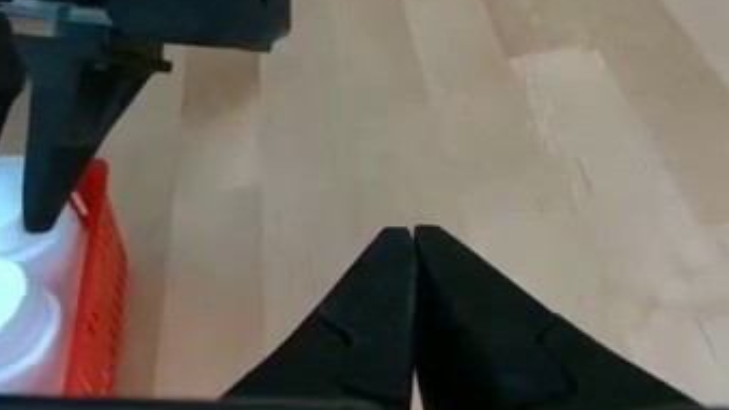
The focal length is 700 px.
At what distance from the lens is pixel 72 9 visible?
8.54 inches

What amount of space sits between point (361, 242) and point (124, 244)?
0.118 meters

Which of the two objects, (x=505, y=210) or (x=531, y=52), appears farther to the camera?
(x=531, y=52)

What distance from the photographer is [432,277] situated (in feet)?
0.288

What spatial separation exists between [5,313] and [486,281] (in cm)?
20.7

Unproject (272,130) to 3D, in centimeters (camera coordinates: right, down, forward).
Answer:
(-5.0, -4.1, 37.7)

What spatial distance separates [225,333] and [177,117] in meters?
0.150

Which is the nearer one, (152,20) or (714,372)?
(152,20)

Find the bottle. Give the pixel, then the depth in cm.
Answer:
[1,201], 25.2 cm

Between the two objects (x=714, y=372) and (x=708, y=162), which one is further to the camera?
(x=708, y=162)

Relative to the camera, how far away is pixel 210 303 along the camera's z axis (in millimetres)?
311

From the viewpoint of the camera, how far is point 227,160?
36.7cm

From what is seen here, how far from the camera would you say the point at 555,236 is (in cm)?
30.7

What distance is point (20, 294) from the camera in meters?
0.241

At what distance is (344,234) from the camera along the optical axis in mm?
325

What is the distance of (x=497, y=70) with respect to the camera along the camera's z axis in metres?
0.381

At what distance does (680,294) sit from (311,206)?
16.2 cm

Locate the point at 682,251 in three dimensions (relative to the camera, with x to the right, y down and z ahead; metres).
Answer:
(0.129, 0.018, 0.293)
